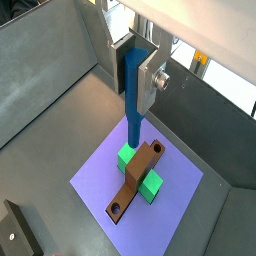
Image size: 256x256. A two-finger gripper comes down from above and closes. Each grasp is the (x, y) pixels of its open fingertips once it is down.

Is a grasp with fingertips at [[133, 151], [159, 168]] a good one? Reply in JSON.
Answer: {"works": true}

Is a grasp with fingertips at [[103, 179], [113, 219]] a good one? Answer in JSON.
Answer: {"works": false, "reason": "finger_hits_object"}

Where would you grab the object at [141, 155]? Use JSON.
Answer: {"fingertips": [[134, 151], [155, 200]]}

